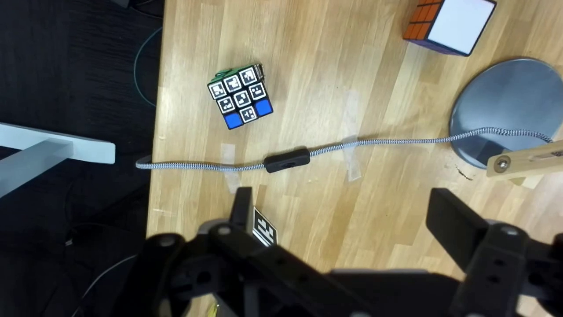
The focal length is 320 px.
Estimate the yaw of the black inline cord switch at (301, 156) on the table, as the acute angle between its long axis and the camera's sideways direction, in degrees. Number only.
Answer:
13
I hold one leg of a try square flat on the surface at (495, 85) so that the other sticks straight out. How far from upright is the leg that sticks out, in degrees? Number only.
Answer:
1
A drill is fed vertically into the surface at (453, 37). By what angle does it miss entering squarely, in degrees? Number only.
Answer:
1
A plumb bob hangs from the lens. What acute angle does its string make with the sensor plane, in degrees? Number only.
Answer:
69
